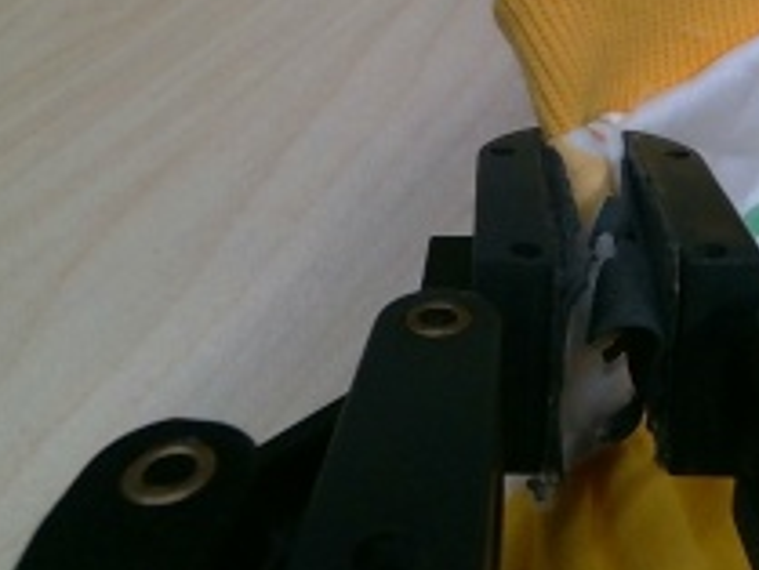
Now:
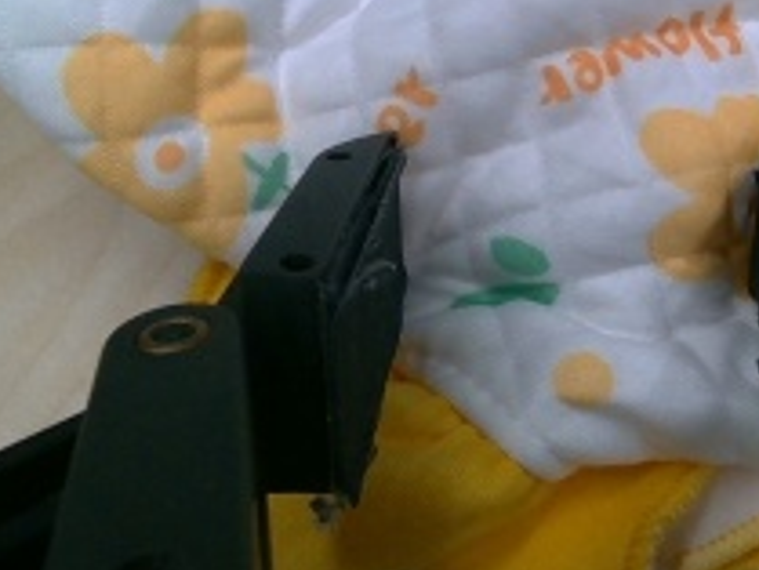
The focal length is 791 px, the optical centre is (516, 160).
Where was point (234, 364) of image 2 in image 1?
on the gripper
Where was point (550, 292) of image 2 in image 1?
out of view
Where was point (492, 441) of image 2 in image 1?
out of view
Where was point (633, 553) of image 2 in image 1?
out of view
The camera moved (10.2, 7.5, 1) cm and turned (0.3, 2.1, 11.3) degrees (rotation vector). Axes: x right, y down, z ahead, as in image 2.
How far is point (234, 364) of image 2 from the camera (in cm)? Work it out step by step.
Match in image 1: it moves with the camera, so can't triangulate
Depth ≈ 6.0 cm
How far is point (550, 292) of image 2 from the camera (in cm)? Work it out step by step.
Match in image 1: out of view, so can't triangulate
Depth ≈ 9.6 cm
